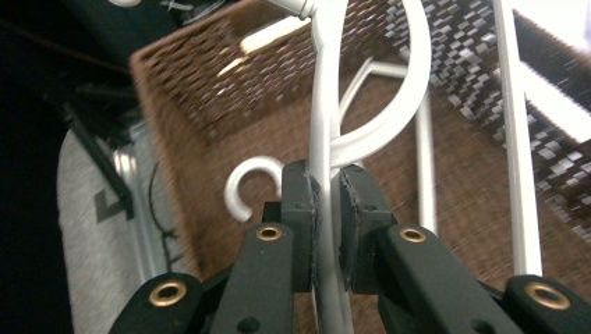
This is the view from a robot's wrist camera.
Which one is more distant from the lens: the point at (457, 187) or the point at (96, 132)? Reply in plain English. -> The point at (96, 132) is the farther one.
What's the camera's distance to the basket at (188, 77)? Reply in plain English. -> Estimated at 28.7 cm.
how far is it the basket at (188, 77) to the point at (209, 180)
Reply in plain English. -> approx 10.0 cm
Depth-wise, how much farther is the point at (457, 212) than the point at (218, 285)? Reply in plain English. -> Roughly 19.7 cm farther from the camera.
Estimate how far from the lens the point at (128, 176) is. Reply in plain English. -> About 117.7 cm.
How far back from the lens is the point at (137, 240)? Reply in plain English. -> Roughly 105.1 cm from the viewpoint.
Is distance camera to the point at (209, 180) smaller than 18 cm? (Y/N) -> N
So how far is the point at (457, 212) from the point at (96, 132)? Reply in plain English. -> Close to 124.5 cm.
